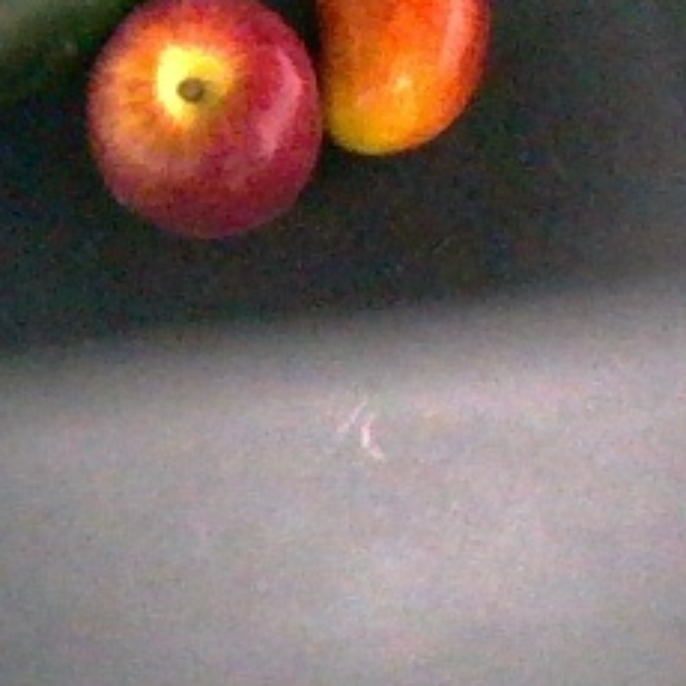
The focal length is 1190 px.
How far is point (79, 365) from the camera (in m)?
0.38
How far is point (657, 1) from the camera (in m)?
0.45
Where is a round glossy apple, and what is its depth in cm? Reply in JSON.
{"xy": [207, 111], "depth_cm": 36.3}
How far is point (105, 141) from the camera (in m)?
0.37
